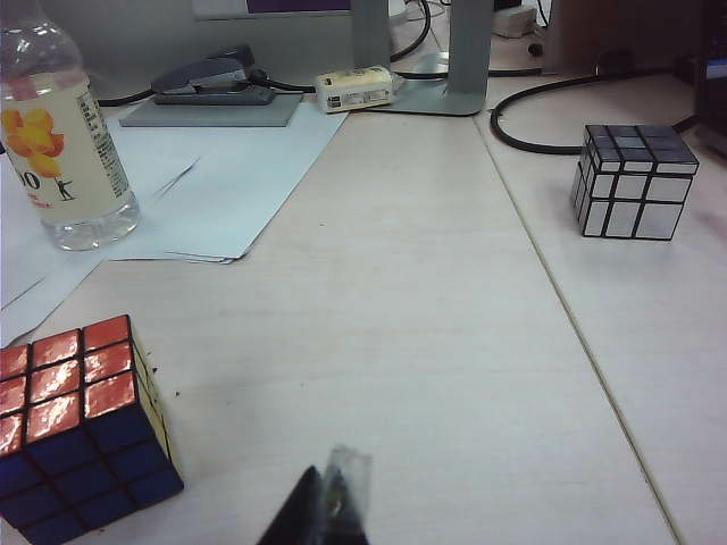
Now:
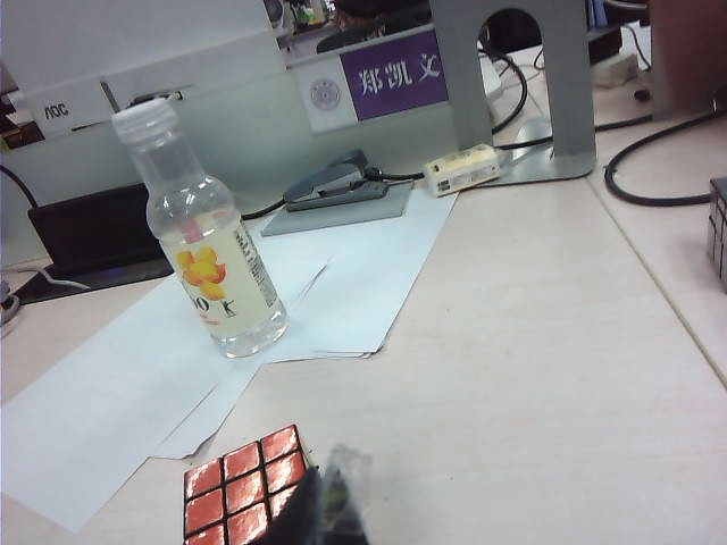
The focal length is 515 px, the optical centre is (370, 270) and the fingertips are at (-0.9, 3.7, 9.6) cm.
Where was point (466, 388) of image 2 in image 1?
[330, 301]
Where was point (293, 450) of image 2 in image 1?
[121, 340]
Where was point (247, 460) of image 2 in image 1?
[62, 348]
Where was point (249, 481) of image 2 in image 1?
[61, 370]
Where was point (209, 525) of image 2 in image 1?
[4, 414]
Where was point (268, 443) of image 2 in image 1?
[92, 332]
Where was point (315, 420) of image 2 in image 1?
[159, 322]
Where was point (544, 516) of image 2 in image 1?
[391, 422]
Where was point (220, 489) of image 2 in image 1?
[24, 377]
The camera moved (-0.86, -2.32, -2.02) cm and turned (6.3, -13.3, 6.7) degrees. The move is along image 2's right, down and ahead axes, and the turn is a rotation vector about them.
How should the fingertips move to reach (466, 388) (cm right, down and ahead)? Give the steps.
Match in image 1: (330, 301)
Lens distortion: small
With the camera's turn undone = (330, 301) rotated by (-6.3, 13.3, -6.7) degrees = (458, 357)
Disparity in y = 357 - 388 = -31 px
Pixels from centre = 357 - 270 = 87 px
Depth = (focal length * move down - pixels from centre * move ahead) / disparity = (515 * (-2.32) - 87 * (-2.02)) / (-31) = (-1194.8 - (-175.74)) / (-31) = -1019.06 / (-31) = 32.9 cm
Right of the camera = (x - centre x) * depth / focal length = (466 - 370) * 32.9 / 515 = 6.1 cm
Down from the camera = (y - centre y) * depth / focal length = (388 - 270) * 32.9 / 515 = 7.5 cm
Offset = (right, down, depth) - fingertips = (6.1, 7.5, 32.9) - (-0.9, 3.7, 9.6) = (7.0, 3.8, 23.3) cm
If I closed now, would that point be between the fingertips? no
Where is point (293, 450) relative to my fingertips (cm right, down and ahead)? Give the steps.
Match in image 1: (121, 340)
Lens distortion: small
With the camera's turn undone = (121, 340) rotated by (-6.3, 13.3, -6.7) degrees = (264, 412)
Disparity in y = 412 - 450 = -38 px
Pixels from centre = 412 - 270 = 142 px
Depth = (focal length * move down - pixels from centre * move ahead) / disparity = (515 * (-2.32) - 142 * (-2.02)) / (-38) = (-1194.8 - (-286.84)) / (-38) = -907.96 / (-38) = 23.9 cm
Right of the camera = (x - centre x) * depth / focal length = (293 - 370) * 23.9 / 515 = -3.6 cm
Down from the camera = (y - centre y) * depth / focal length = (450 - 270) * 23.9 / 515 = 8.4 cm
Offset = (right, down, depth) - fingertips = (-3.6, 8.4, 23.9) - (-0.9, 3.7, 9.6) = (-2.7, 4.7, 14.3) cm
If I closed now, would that point be between the fingertips? no
